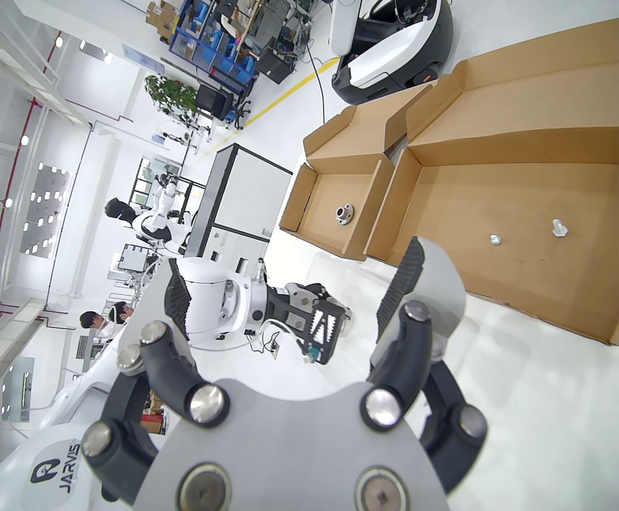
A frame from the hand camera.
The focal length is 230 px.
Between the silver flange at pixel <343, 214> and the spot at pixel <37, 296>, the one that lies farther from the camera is the spot at pixel <37, 296>.
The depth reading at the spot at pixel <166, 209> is 1.83 meters.
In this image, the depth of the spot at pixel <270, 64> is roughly 3.05 meters.
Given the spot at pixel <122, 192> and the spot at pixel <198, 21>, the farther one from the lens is the spot at pixel <122, 192>.
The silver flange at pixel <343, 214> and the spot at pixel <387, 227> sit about 0.16 meters from each other.
